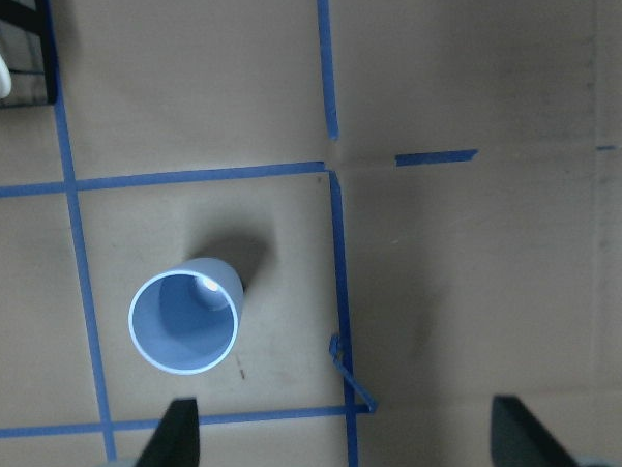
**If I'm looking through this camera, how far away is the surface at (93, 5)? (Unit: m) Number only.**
0.409

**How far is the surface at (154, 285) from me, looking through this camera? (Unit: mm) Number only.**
370

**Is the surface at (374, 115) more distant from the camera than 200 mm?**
Yes

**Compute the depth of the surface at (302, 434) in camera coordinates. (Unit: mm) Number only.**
477

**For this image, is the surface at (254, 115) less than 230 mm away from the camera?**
No

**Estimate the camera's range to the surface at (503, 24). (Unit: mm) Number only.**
412

